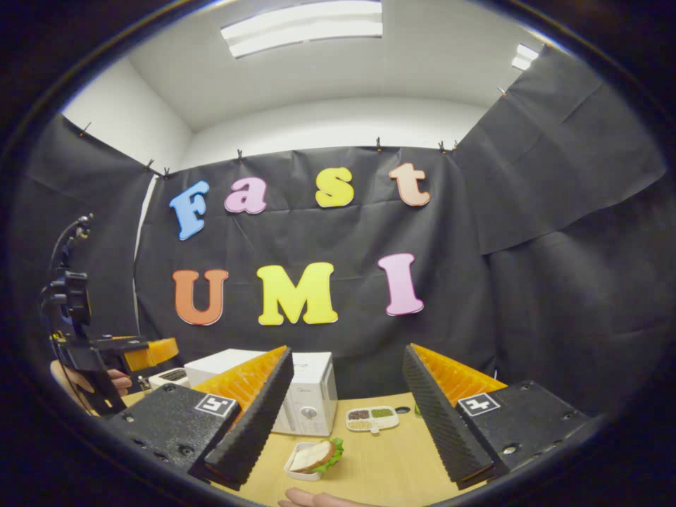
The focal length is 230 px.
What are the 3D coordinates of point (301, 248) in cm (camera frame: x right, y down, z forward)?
(-17.3, -2.4, 104.5)

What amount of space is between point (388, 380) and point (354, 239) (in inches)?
29.59

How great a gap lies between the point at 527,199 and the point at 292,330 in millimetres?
1157

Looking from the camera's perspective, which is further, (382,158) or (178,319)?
(382,158)

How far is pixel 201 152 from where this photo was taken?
5.940ft

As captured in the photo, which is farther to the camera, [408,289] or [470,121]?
[470,121]

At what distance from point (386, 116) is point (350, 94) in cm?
60.2

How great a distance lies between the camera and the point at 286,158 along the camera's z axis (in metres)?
1.173

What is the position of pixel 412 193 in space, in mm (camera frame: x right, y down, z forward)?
(380, -347, 1076)

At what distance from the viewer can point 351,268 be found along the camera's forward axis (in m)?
1.003

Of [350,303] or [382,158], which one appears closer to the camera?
[350,303]

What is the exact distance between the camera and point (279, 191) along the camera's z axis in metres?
1.121

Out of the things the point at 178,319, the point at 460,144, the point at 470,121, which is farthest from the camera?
the point at 470,121

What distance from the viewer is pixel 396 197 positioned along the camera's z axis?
108.3cm

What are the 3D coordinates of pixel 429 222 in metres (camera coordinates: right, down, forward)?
(0.441, -0.169, 1.012)

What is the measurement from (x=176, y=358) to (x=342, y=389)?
823 millimetres

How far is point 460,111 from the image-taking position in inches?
70.34

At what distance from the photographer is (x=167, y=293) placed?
2.831 ft

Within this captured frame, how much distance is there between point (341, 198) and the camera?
1.102 metres

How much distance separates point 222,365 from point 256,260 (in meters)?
0.589

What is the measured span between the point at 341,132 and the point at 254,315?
1.770 metres

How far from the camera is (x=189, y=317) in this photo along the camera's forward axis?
0.873 metres

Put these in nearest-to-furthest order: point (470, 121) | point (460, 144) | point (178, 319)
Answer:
point (178, 319) < point (460, 144) < point (470, 121)
